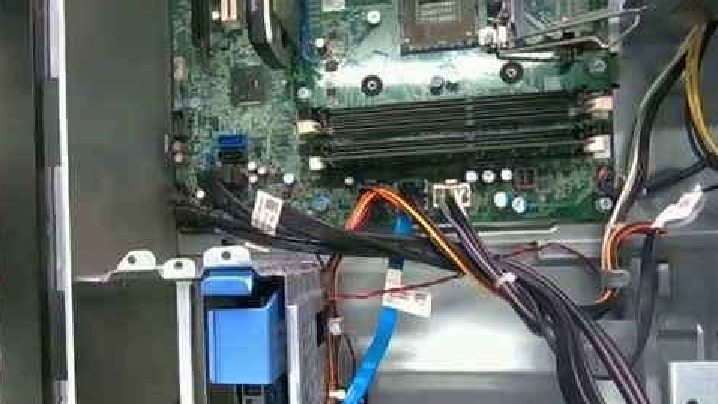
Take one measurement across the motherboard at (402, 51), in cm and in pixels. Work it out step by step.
True size ≈ 24.6 cm
Endpoints: (173, 51), (612, 51)
Size in the image = 612 - 173 = 439 px
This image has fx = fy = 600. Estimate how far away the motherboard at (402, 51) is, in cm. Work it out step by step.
Depth = focal length * true size / size in the image = 600 * 24.6 / 439 = 33.6 cm
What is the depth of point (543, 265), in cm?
32.7
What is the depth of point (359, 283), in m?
0.355
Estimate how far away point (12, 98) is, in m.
0.209
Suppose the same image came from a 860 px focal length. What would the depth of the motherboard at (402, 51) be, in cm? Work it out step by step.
Depth = focal length * true size / size in the image = 860 * 24.6 / 439 = 48.2 cm
